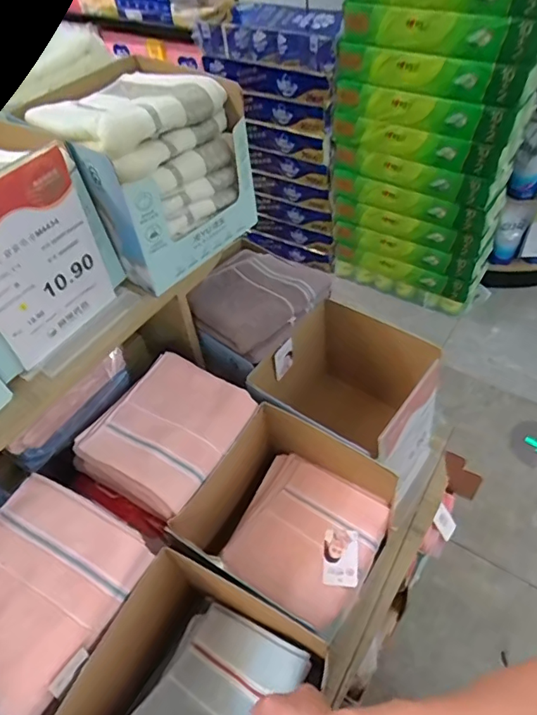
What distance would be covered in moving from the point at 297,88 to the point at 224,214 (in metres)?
1.23

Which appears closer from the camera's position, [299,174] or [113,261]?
[113,261]

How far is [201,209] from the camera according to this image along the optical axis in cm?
62.7

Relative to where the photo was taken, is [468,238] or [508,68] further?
[468,238]

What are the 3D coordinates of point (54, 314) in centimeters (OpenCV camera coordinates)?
(-24.1, -4.8, 56.5)

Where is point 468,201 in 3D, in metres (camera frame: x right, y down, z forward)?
(0.665, -0.520, 1.667)

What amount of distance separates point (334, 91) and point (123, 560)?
155.2cm

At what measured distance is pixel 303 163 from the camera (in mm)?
1902

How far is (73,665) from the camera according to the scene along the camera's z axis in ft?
1.59

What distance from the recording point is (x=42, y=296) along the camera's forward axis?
1.776ft

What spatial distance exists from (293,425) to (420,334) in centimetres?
164.2

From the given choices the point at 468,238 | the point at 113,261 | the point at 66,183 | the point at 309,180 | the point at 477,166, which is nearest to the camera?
the point at 66,183

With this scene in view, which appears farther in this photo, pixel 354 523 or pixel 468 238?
pixel 468 238

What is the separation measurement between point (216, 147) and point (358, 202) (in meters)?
1.38

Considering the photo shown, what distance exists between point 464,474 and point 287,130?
1.38 metres

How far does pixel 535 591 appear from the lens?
142.2 cm

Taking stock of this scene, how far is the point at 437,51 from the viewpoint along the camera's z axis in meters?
1.39

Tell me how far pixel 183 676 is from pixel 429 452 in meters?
0.47

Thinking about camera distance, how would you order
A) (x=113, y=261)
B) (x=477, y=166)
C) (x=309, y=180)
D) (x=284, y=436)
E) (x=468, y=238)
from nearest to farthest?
(x=113, y=261) → (x=284, y=436) → (x=477, y=166) → (x=468, y=238) → (x=309, y=180)

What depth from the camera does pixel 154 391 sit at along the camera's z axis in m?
0.67

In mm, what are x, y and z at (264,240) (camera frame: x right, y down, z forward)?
(-19, -539, 2299)

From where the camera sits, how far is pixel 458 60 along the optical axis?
1.32m

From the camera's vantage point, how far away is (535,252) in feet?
6.66
